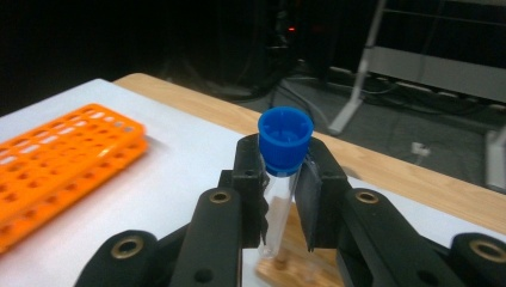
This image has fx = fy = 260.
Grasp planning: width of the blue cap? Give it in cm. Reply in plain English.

About 1.3 cm, judging by the image.

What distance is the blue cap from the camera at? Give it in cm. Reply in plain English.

Roughly 7.3 cm from the viewpoint.

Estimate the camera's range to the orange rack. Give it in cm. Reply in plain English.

Maybe 30.1 cm.

